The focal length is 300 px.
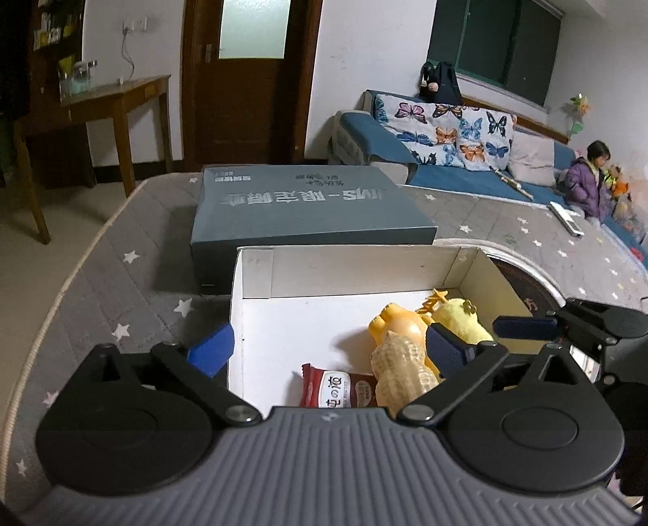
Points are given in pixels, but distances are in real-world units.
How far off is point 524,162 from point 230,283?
248.5 centimetres

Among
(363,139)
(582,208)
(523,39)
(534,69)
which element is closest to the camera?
(363,139)

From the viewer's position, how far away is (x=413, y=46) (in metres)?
1.66

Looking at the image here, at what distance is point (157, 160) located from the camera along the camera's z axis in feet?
6.14

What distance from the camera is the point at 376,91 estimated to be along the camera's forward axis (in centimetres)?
181.6

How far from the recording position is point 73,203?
1594mm

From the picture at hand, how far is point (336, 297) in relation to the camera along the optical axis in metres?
0.33

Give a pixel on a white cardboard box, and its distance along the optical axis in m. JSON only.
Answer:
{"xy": [259, 279], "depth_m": 0.296}

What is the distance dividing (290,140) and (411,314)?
7.010ft

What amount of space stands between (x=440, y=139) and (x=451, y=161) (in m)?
0.16

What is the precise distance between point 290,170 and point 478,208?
412 mm

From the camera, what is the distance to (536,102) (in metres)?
2.62

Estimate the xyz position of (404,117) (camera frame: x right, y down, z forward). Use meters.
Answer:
(0.475, -0.870, 1.739)

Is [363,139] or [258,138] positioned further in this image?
[258,138]

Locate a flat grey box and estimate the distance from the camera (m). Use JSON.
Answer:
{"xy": [308, 211], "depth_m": 0.341}

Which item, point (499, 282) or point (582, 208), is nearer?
point (499, 282)

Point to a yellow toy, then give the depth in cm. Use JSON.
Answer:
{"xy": [462, 322], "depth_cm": 25.3}

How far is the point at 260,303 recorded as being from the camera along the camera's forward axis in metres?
0.31

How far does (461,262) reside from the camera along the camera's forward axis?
1.117 ft

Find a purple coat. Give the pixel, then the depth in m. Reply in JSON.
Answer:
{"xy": [583, 190], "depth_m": 1.581}

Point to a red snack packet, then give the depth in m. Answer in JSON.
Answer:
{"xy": [336, 391], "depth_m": 0.213}

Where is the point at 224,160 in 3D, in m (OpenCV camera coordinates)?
(-0.835, -0.747, 2.215)

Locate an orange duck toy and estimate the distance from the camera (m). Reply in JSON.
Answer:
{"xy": [399, 324], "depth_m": 0.249}
